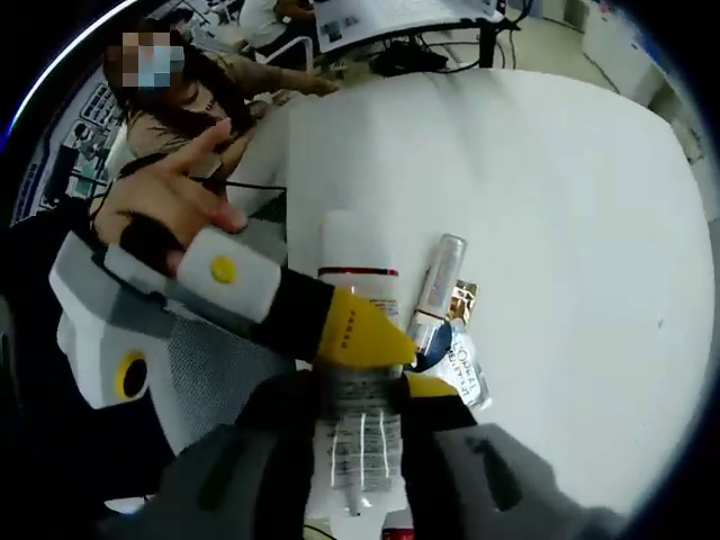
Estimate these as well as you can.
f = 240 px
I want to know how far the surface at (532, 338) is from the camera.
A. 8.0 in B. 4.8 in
A

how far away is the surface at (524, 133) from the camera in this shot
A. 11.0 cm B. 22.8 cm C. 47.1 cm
B

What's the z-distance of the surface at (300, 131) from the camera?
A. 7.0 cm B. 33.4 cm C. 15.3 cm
B

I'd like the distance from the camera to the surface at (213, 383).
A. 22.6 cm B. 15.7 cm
A

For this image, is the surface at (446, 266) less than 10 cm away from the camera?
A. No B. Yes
A

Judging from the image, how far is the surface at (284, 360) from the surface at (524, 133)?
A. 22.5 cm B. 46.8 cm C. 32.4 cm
B

